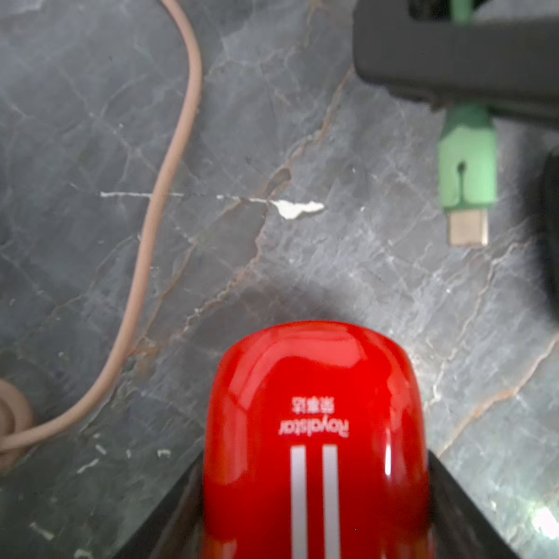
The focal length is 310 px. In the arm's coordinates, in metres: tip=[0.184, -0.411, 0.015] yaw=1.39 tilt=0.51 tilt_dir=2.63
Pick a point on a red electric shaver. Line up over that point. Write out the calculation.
Red electric shaver: pixel (315, 425)
Going straight down, the gripper lands at: (313, 446)
Gap right in the image ≈ -0.006 m
Gap up in the image ≈ 0.021 m
Image right, in the arm's axes = (cos(yaw), sin(yaw)) = (cos(1.39), sin(1.39)) = (0.180, 0.984)
Image up, in the arm's axes = (-sin(yaw), cos(yaw)) = (-0.984, 0.180)
Move = gap right × image right + gap up × image up = -0.006 × (0.180, 0.984) + 0.021 × (-0.984, 0.180) = (-0.022, -0.002) m
Goal = tip + move = (0.184, -0.411) + (-0.022, -0.002) = (0.162, -0.413) m
Length of the move = √((-0.022)² + (-0.002)²) = 0.022 m
Lined up already (within 0.02 m)? 0.022 ≥ 0.02, so no
